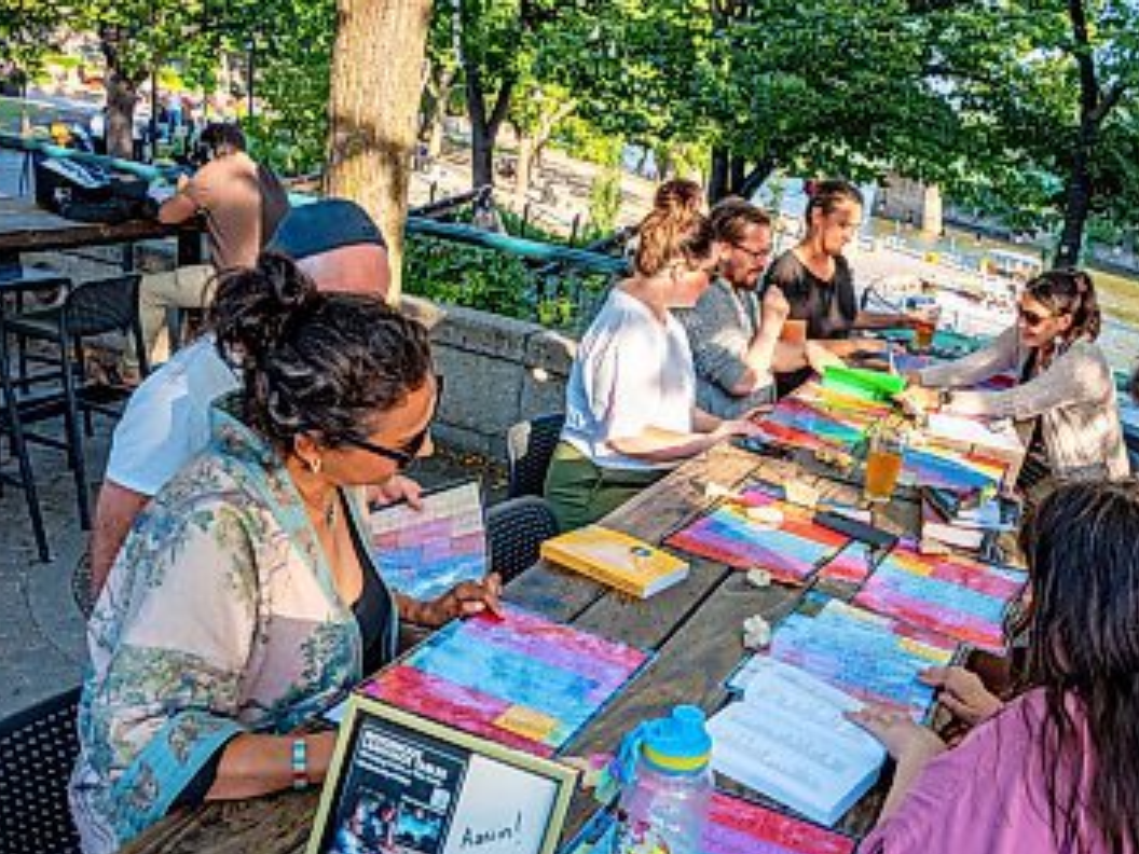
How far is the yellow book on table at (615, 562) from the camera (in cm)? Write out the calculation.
Endpoints: (557, 535), (675, 584)
True span ≈ 30.7 cm
Span in pixels = √((675 − 557)² + (584 − 535)²) = 128 px
Focal length ≈ 1140 px
Distance = focal length × true span / span in pixels = 1140 × 30.7 / 128 = 273.4 cm
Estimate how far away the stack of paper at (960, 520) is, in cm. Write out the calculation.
Endpoints: (919, 517), (1012, 525)
True span ≈ 28.6 cm
Span in pixels = √((1012 − 919)² + (525 − 517)²) = 93 px
Distance = focal length × true span / span in pixels = 1140 × 28.6 / 93 = 350.6 cm
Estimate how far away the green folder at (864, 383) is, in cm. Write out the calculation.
Endpoints: (820, 372), (905, 391)
True span ≈ 39.9 cm
Span in pixels = √((905 − 820)² + (391 − 372)²) = 87 px
Distance = focal length × true span / span in pixels = 1140 × 39.9 / 87 = 522.8 cm
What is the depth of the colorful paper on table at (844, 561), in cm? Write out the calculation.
Endpoints: (822, 579), (864, 543)
True span ≈ 14.8 cm
Span in pixels = √((864 − 822)² + (579 − 543)²) = 55 px
Distance = focal length × true span / span in pixels = 1140 × 14.8 / 55 = 306.8 cm
